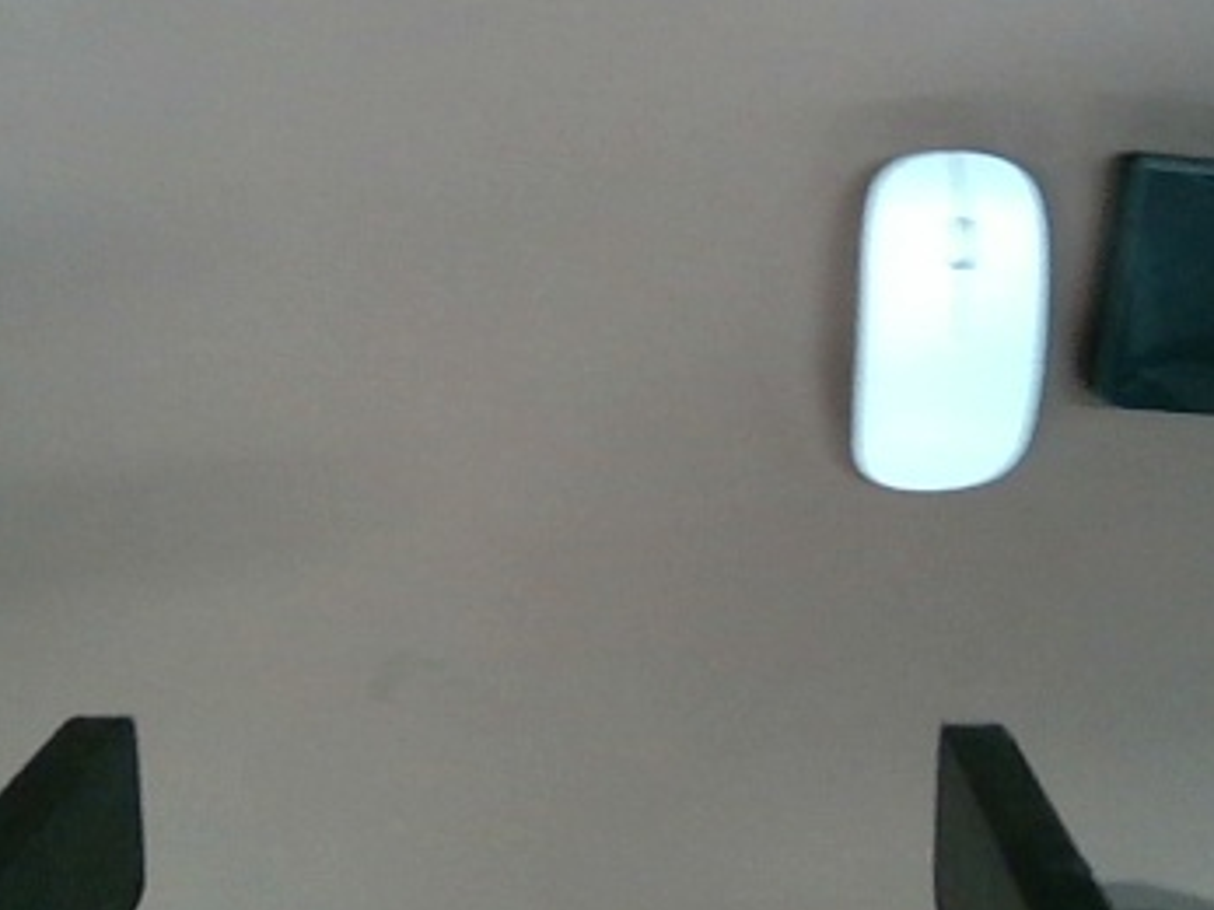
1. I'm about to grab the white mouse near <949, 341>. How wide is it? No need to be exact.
0.06 meters.
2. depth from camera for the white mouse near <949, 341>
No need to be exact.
0.42 meters.
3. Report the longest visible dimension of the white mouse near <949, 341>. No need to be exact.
0.11 meters.
